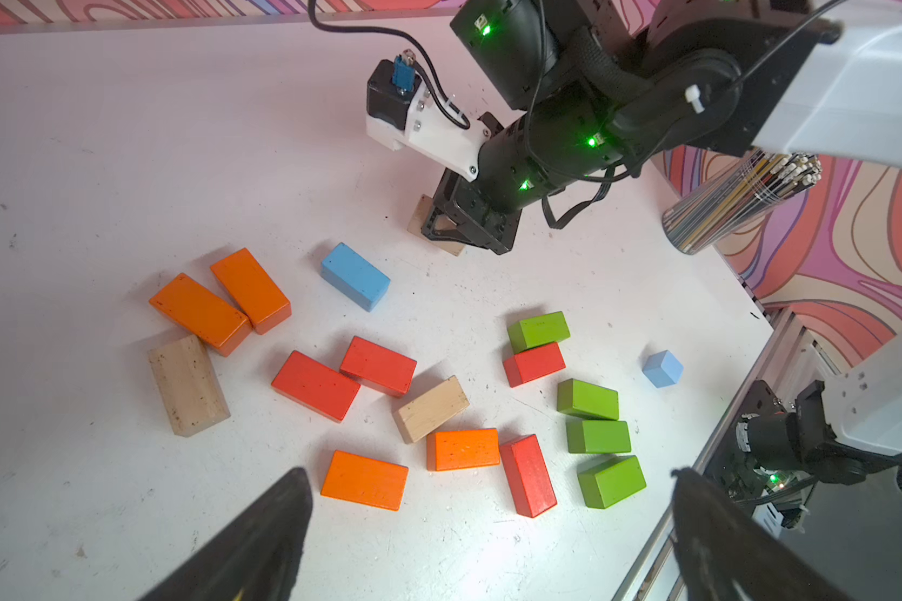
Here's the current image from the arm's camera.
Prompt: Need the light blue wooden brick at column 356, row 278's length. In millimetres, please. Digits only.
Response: 61

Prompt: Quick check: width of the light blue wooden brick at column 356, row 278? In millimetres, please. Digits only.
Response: 36

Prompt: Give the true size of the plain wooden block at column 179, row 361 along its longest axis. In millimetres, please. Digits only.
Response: 62

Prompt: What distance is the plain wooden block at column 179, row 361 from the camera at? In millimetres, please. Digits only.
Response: 256

